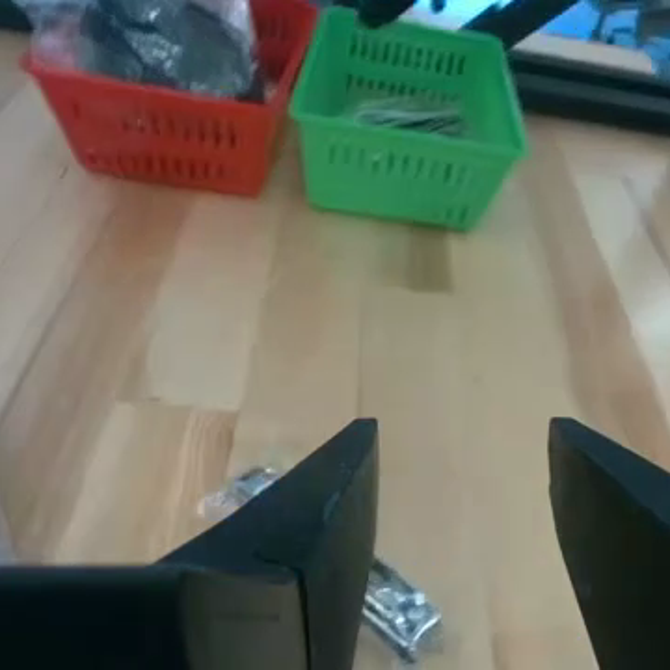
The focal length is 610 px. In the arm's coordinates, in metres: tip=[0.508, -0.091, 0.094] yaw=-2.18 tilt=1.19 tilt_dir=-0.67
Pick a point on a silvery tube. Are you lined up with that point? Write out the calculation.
Silvery tube: at (399, 611)
Going straight down, the gripper lands at: (398, 651)
Gap right in the picture ≈ 0.000 m
Gap up in the picture ≈ 0.011 m
Picture right, in the arm's axes = (cos(yaw), sin(yaw)) = (cos(-2.18), sin(-2.18)) = (-0.572, -0.820)
Picture up, in the arm's axes = (-sin(yaw), cos(yaw)) = (0.820, -0.572)
Move = gap right · picture right + gap up · picture up = 0.000 · (-0.572, -0.820) + 0.011 · (0.820, -0.572) = (0.009, -0.006) m
Target = tip + move = (0.508, -0.091) + (0.009, -0.006) = (0.517, -0.097) m
Length of the move = √(0.009² + (-0.006)²) = 0.011 m
Lined up (within 0.02 m)? 0.011 < 0.02, so yes
